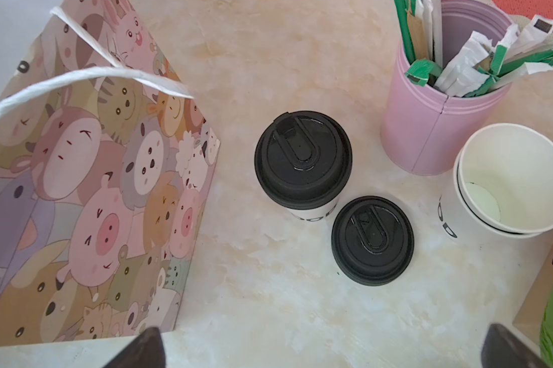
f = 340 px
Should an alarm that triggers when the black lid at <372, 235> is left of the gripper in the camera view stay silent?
yes
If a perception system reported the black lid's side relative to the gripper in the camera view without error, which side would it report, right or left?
right
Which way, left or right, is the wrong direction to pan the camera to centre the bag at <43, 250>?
right
